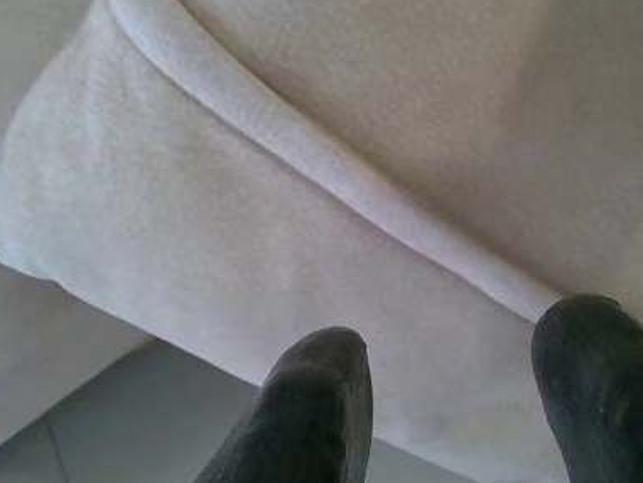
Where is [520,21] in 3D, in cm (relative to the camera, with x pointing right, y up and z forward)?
(5.2, 5.8, 17.6)

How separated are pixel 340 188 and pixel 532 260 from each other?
0.066 meters

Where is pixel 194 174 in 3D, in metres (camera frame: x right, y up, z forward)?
(-0.040, 0.020, 0.219)

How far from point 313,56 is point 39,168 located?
12.2cm

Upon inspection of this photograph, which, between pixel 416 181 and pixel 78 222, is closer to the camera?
pixel 416 181

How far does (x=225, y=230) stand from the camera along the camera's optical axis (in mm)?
228

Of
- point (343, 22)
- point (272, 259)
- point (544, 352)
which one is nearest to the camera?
point (544, 352)

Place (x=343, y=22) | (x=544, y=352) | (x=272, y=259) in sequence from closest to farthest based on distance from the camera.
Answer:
(x=544, y=352) → (x=343, y=22) → (x=272, y=259)

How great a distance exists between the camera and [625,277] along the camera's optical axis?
213 millimetres

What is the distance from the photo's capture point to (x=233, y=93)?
0.617 feet

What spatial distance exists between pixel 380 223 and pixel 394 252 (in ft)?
0.056

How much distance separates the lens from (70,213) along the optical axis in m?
0.250

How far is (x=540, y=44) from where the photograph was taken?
179 millimetres

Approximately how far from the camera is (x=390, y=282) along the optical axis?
0.731ft

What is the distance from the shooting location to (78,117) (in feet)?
0.763

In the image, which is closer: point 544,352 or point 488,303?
point 544,352

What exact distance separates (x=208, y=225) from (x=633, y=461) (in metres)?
0.180

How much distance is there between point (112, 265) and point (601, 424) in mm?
212

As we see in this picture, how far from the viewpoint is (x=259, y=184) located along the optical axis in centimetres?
21.4

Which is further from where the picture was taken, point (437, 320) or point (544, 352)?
point (437, 320)

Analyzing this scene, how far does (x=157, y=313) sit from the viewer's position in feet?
0.855

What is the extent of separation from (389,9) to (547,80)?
4.8 cm

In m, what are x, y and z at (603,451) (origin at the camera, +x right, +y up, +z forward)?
(0.031, -0.023, 0.071)
